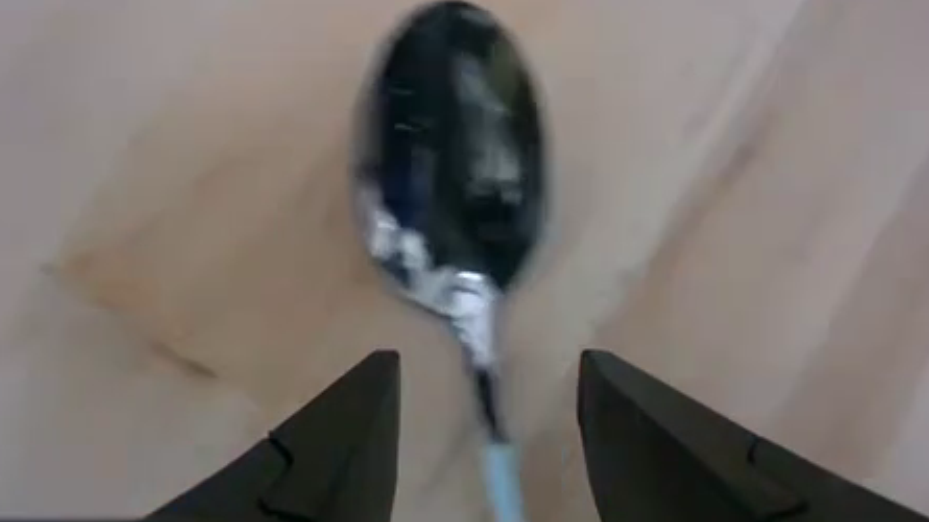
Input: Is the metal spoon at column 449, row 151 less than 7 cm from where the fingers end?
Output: yes
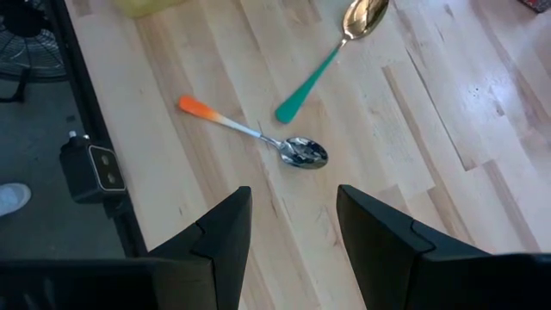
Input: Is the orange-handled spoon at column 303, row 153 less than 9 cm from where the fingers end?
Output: no
